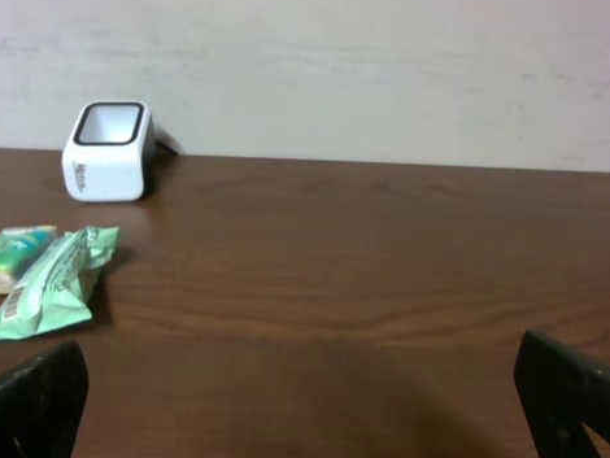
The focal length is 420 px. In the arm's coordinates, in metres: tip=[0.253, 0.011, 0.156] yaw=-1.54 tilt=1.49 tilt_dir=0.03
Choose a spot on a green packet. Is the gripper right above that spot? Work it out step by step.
Green packet: pixel (44, 304)
Spot straight below the gripper: below the picture
Error right in the picture ≈ -0.177 m
Error up in the picture ≈ 0.164 m
Picture right, in the arm's axes = (cos(yaw), sin(yaw)) = (cos(-1.54), sin(-1.54)) = (0.031, -1.000)
Picture up, in the arm's axes = (-sin(yaw), cos(yaw)) = (1.000, 0.031)
Move = error right · picture right + error up · picture up = -0.177 · (0.031, -1.000) + 0.164 · (1.000, 0.031) = (0.159, 0.182) m
New position = tip + move = (0.253, 0.011) + (0.159, 0.182) = (0.412, 0.193) m
Distance to move = √(0.159² + 0.182²) = 0.242 m
Lined up (within 0.02 m)? 0.242 ≥ 0.02, so no
